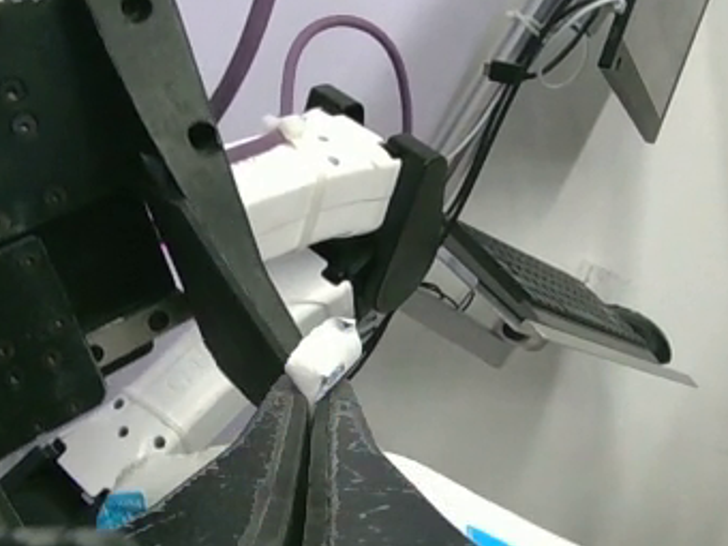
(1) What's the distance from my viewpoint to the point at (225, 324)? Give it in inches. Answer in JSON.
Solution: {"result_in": 7.5}
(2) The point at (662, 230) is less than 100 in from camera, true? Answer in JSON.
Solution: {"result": true}
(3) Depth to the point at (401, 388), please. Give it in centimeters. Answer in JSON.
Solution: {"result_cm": 103.5}
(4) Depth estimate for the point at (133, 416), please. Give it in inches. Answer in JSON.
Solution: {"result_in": 18.6}
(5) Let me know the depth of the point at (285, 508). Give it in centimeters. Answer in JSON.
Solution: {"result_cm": 8.8}
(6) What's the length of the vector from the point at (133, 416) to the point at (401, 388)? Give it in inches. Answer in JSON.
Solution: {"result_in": 23.3}
